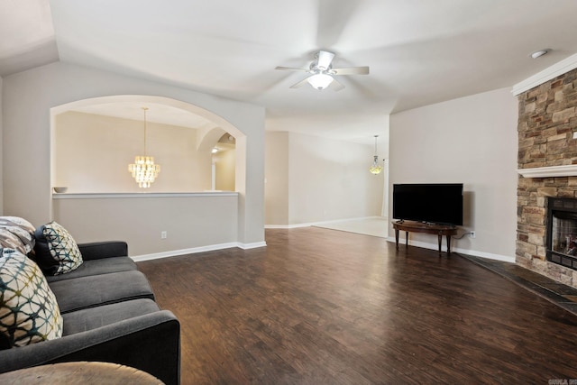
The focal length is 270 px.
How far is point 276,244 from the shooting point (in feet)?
18.0

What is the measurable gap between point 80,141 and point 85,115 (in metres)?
0.56

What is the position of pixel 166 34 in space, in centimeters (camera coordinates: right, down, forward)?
(-124, -160, 275)

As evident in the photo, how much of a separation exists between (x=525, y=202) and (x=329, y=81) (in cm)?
341

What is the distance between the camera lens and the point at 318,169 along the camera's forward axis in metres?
8.41

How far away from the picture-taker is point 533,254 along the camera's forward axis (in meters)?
3.80

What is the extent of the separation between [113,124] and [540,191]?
797cm

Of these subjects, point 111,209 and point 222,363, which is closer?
point 222,363

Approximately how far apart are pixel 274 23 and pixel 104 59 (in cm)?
225

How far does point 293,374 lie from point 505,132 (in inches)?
186

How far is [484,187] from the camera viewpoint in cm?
451

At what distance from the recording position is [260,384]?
163 centimetres

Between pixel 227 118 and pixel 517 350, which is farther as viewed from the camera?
pixel 227 118

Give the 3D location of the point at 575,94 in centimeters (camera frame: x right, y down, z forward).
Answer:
(343, -117, 324)

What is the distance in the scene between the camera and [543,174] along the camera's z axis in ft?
11.5

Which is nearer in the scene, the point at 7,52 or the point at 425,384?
the point at 425,384

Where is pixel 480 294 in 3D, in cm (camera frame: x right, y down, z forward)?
(212, 112, 299)

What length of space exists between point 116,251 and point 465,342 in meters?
3.21

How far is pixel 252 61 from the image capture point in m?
3.33

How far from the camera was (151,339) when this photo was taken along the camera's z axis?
1.17 metres

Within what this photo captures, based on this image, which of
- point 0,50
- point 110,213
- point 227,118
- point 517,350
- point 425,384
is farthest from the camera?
point 227,118

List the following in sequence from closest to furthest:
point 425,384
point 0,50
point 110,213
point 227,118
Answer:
point 425,384 < point 0,50 < point 110,213 < point 227,118

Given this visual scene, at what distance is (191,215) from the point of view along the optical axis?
4.80 m
